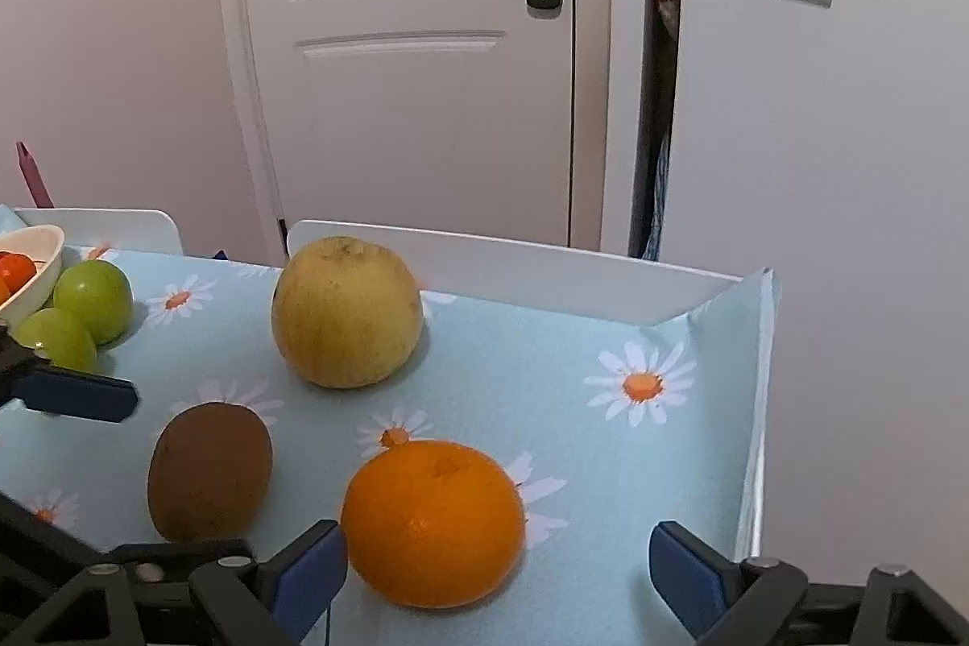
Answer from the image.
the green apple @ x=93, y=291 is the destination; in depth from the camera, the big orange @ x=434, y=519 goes farther
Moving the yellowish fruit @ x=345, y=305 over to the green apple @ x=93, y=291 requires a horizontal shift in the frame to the left.
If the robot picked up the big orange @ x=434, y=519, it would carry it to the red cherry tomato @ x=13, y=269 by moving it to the left in the frame.
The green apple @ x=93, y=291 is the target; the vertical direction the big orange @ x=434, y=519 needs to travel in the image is up.
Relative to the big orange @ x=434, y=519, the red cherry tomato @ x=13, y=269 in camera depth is farther.
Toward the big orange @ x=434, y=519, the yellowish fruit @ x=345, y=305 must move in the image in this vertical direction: down.
